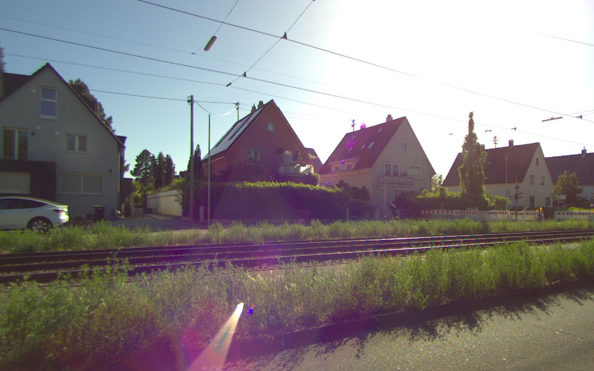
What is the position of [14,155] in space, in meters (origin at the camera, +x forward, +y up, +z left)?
(24.53, 1.84, 18.41)

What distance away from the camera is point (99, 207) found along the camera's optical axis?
2394cm

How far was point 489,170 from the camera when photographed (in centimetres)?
5579

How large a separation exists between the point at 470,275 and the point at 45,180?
2618 cm

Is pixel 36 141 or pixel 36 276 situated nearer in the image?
pixel 36 276

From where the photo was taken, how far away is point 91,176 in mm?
26418

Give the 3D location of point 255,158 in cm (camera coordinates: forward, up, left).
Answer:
(3237, 228, 364)

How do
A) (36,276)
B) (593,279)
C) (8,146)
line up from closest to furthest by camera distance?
(593,279) → (36,276) → (8,146)

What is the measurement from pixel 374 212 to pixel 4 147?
28.6 m

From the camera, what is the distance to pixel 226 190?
2460 cm

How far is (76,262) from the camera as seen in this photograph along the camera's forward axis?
9.59 meters

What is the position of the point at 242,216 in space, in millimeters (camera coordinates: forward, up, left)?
(25109, -2075, 3726)

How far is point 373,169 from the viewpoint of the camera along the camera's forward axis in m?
38.4

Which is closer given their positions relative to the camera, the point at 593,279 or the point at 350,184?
the point at 593,279

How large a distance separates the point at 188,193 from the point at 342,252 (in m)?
18.0

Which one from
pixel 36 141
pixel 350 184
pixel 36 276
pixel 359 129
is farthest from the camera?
pixel 359 129

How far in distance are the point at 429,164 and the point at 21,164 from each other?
37861mm

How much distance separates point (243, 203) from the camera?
25.1 meters

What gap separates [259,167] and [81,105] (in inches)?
543

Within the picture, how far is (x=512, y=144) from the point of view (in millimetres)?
55945

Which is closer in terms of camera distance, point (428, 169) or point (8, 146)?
point (8, 146)

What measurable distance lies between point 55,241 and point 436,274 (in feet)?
36.0

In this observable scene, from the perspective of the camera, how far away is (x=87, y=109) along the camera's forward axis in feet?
85.4
